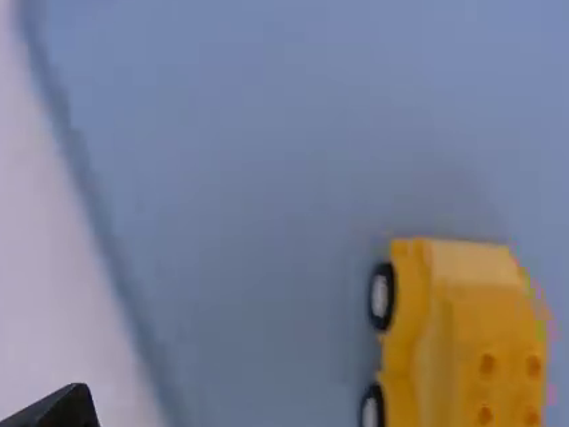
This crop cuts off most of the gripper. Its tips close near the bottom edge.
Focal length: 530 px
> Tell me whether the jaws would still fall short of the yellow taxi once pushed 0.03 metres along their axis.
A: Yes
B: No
A
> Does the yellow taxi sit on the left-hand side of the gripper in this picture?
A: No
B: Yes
A
